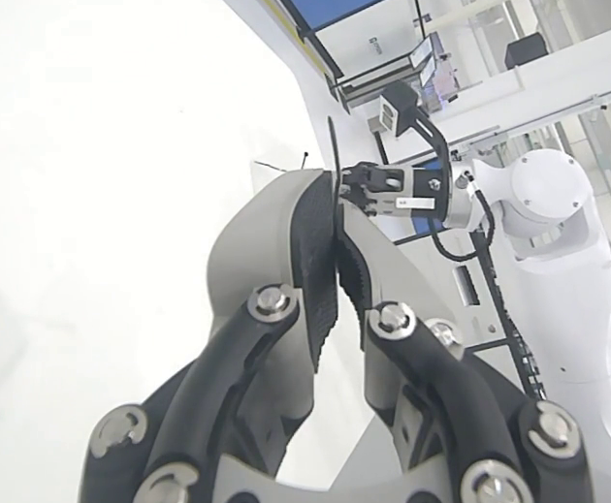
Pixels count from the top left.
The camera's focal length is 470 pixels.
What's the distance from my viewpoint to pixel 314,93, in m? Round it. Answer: Approx. 3.11 m.
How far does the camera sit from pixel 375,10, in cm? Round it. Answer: Approx. 304 cm.
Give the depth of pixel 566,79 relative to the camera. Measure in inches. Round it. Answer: Approx. 135 in.
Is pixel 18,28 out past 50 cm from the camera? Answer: No.
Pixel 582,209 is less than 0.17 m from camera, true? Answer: No.
